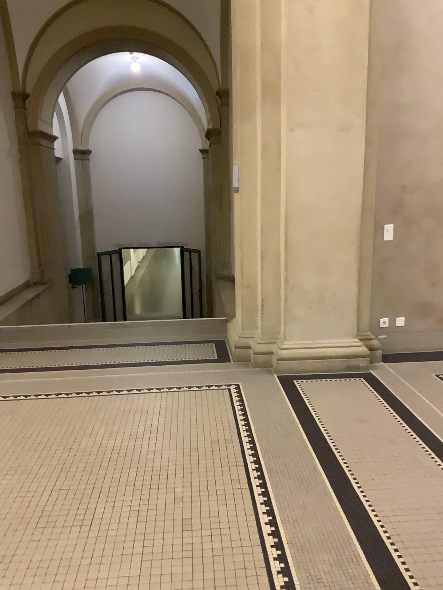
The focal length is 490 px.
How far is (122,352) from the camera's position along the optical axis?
4.75 metres

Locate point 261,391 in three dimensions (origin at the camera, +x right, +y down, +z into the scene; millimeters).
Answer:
(320, 824, 3916)

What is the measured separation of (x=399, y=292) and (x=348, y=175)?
1333 mm

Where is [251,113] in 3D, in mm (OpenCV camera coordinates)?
(261, -1483, 4145)

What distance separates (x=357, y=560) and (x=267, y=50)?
3591 millimetres

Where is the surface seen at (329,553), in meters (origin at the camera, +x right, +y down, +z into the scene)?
(0.48, 1.16, 2.15)

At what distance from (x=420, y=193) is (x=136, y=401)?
10.1ft

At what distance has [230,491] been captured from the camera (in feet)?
8.58

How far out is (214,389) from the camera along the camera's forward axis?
399 cm

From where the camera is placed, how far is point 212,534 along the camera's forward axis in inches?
90.0

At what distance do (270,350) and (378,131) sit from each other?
217 cm

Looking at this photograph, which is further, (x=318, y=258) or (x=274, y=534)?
(x=318, y=258)

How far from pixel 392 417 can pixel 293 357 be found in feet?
3.59

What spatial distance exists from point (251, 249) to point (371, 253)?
1.08 meters

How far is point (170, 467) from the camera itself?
2846 mm

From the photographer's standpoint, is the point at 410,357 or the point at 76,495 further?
the point at 410,357

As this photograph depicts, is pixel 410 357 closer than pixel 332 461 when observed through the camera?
No

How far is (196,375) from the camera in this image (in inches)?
168

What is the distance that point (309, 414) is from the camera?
3.48 m

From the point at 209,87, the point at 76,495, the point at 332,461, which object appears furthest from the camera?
the point at 209,87

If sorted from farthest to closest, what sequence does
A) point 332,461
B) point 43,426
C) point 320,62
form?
point 320,62 → point 43,426 → point 332,461

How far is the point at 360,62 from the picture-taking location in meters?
3.91

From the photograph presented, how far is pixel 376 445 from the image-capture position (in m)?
3.03
